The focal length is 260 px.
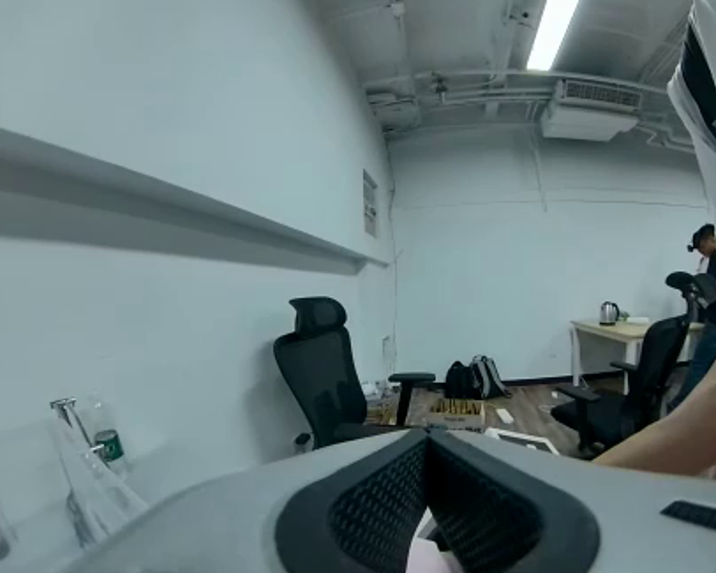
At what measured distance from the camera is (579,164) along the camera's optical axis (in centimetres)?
215.1

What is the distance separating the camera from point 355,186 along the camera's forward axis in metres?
1.931

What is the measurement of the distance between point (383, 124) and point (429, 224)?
1.181m

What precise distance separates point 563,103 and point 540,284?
1780 millimetres

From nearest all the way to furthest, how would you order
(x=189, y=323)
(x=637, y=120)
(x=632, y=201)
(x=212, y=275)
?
(x=189, y=323) → (x=212, y=275) → (x=637, y=120) → (x=632, y=201)

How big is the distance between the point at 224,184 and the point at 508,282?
252.7 cm

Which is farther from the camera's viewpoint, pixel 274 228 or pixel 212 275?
pixel 274 228

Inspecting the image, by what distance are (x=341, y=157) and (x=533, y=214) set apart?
2.004 meters

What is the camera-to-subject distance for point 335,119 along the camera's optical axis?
1619 mm

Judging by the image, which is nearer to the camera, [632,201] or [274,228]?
[274,228]

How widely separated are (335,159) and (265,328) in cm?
109.1

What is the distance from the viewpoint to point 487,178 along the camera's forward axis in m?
2.496

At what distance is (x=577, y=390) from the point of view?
92.6cm

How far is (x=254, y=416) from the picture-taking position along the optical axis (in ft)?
3.411

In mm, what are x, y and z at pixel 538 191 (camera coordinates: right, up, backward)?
(1831, 1044, -2317)

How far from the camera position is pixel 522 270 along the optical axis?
7.795ft

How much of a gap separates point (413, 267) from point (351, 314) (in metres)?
1.015

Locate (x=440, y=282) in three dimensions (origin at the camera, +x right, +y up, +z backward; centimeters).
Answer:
(83.0, 4.2, -264.8)

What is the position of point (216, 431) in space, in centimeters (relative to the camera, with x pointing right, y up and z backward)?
(-51.9, -49.2, -85.4)

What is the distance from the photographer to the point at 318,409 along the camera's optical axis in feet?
3.475

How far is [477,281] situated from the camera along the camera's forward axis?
2.528 meters

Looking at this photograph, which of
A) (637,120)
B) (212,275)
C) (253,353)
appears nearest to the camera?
(212,275)

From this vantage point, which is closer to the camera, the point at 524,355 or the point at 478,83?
the point at 478,83
